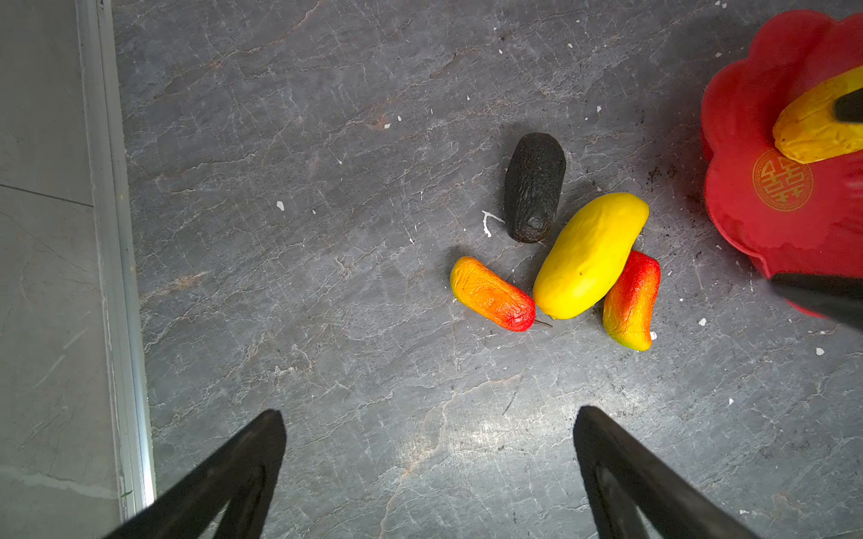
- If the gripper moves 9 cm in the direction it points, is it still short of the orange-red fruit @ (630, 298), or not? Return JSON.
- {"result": true}
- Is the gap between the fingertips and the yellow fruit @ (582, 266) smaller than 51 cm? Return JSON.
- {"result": true}
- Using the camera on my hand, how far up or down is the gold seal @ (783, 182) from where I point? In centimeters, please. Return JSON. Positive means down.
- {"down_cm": -1.7}
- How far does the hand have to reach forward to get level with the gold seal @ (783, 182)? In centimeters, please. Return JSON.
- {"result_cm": 22.8}
